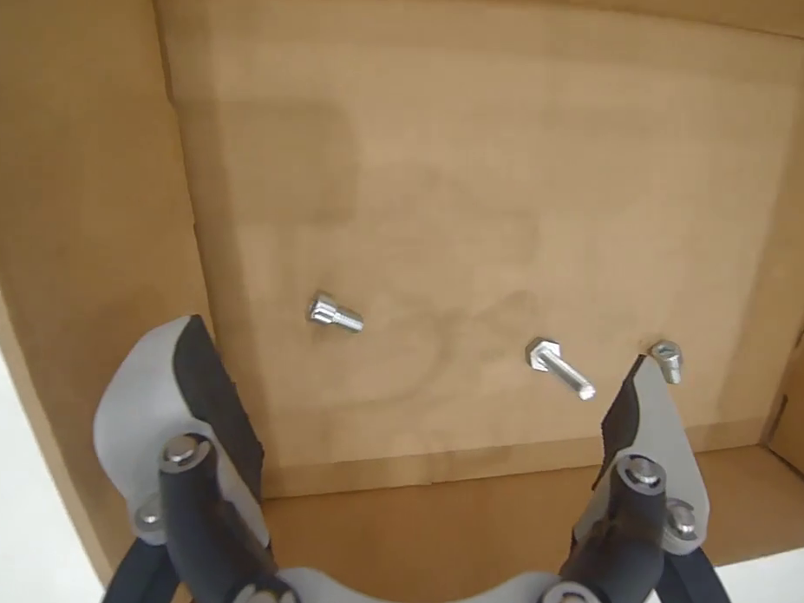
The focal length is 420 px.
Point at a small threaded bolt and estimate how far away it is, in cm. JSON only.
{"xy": [324, 311], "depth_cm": 16.6}
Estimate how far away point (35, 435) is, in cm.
10.2
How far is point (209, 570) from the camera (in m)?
0.068
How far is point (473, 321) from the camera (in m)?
0.181
